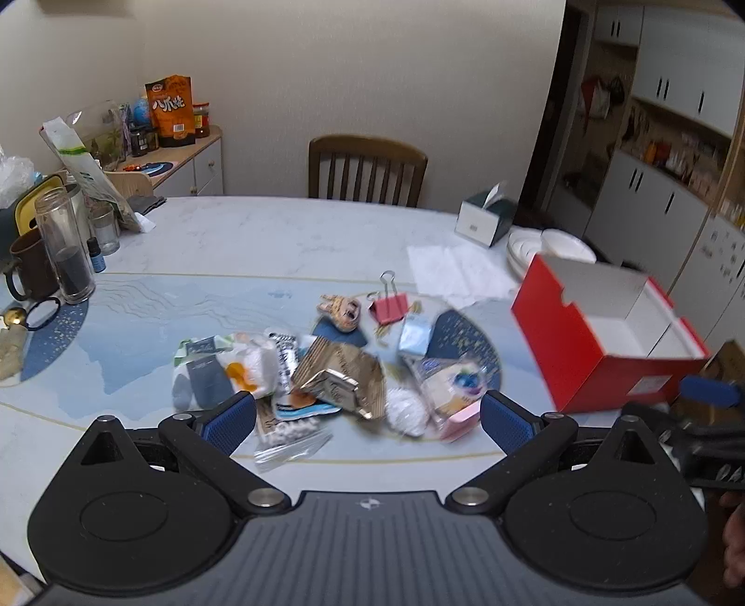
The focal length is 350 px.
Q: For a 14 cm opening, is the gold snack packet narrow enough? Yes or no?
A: yes
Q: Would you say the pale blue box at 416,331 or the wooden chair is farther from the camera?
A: the wooden chair
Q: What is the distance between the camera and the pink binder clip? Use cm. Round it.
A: 47 cm
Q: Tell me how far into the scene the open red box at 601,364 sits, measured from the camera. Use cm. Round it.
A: 32 cm
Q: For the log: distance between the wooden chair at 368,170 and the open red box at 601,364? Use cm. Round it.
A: 122 cm
